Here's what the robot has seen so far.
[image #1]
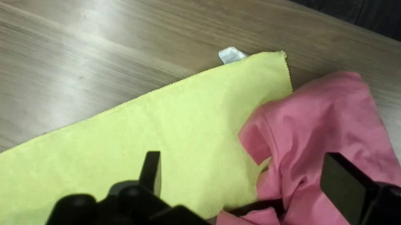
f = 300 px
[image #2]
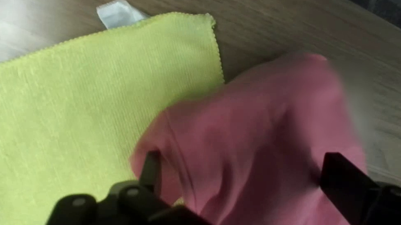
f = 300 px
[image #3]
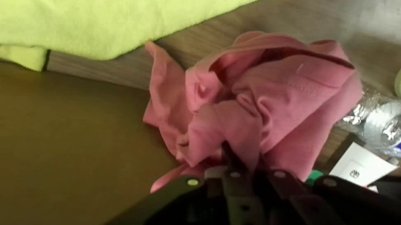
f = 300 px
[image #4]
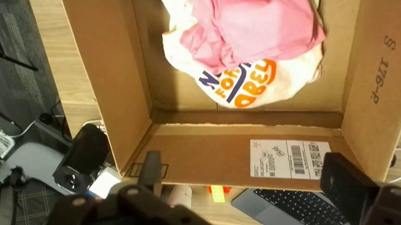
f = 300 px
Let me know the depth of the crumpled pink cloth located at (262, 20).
55.1 centimeters
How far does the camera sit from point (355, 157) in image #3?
42.9 centimeters
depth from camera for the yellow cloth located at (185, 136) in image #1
33.6 centimeters
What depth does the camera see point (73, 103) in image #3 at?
31.0 centimeters
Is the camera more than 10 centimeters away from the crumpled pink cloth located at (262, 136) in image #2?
Yes
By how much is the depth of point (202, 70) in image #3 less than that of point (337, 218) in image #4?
73.2 centimeters
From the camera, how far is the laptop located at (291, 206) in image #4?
90.3 centimeters
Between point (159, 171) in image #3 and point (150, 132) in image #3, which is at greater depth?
Point (150, 132) in image #3
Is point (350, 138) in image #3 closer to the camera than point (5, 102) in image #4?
Yes
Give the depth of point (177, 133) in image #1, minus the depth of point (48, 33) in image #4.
-39.4 centimeters
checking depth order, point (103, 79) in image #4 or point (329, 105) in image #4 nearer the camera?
Point (103, 79) in image #4
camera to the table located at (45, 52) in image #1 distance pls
32.5 centimeters
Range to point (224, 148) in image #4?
62.2 centimeters
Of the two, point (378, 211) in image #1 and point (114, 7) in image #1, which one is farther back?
Point (114, 7) in image #1
